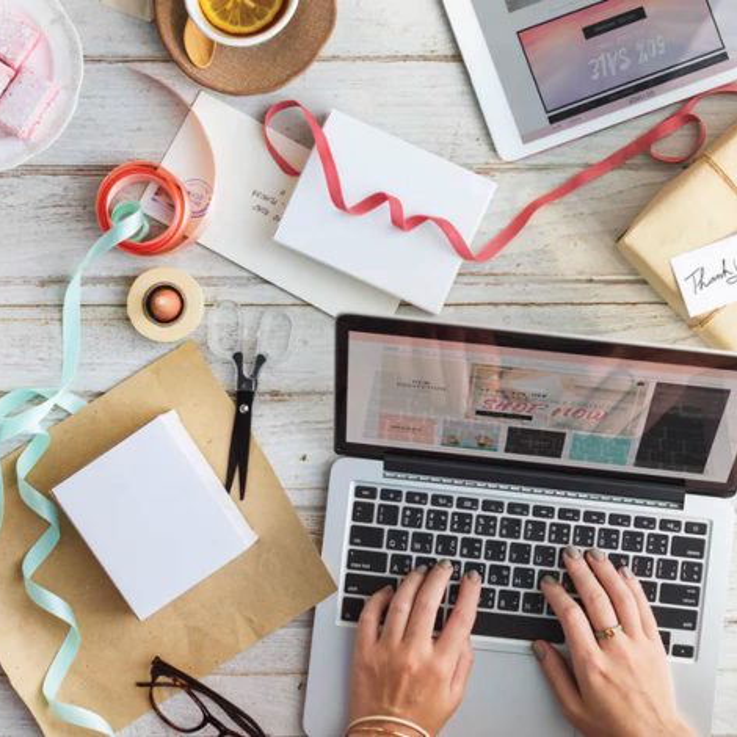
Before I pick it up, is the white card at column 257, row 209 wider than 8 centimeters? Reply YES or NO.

YES

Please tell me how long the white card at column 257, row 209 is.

Roughly 19.8 centimeters at its longest.

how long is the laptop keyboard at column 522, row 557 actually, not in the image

It's 27.2 centimeters long.

